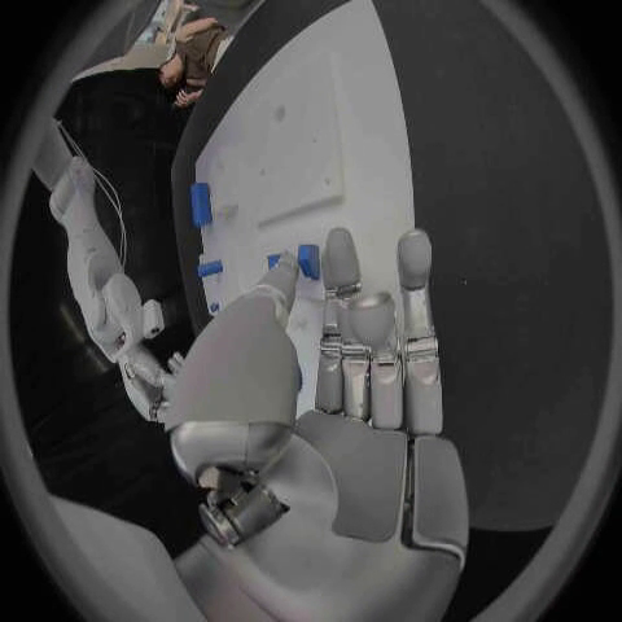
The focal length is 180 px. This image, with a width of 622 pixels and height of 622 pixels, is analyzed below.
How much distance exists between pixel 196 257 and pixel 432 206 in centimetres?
51.3

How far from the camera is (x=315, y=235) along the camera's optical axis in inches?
6.18

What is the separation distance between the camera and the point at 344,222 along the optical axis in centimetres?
13.8

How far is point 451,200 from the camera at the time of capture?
0.277ft

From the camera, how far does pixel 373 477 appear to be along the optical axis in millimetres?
61

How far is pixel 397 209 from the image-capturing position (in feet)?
0.361

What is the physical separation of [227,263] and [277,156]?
179mm

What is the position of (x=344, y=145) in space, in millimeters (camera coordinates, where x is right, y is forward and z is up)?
(26, 116, 106)

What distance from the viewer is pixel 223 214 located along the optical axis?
0.245 m

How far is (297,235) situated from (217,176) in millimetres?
199

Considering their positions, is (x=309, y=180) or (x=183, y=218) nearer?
(x=309, y=180)

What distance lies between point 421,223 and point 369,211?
3.9cm

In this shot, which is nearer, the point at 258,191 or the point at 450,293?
the point at 450,293

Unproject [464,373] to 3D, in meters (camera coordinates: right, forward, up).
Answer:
(0.125, 0.109, -0.041)

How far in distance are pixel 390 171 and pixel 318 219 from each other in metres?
0.071

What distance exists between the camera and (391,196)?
109 millimetres

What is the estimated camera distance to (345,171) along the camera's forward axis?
123mm

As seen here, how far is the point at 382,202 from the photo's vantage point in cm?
11.5

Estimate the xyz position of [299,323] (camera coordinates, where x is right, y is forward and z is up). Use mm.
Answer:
(-13, 205, -11)

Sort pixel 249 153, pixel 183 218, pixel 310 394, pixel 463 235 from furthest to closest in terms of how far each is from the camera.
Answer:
pixel 183 218 > pixel 310 394 > pixel 249 153 > pixel 463 235

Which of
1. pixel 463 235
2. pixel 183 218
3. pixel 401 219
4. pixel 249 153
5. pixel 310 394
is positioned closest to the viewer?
pixel 463 235

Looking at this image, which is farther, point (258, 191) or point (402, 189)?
point (258, 191)

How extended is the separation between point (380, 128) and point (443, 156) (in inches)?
1.88
